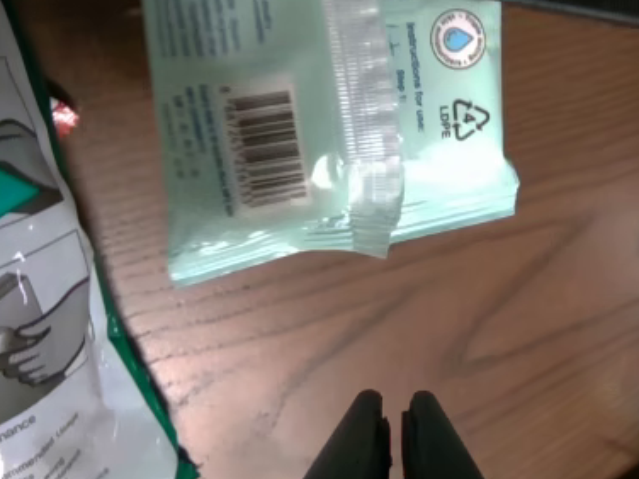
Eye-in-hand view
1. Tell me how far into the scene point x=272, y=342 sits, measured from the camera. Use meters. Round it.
0.22 m
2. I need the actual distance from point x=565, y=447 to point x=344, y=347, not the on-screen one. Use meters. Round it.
0.17 m
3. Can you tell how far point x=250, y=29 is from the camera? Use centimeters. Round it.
11 cm
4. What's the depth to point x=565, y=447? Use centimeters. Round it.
31 cm
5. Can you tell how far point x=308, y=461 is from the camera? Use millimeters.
240 mm
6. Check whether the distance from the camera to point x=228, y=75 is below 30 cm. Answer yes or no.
yes
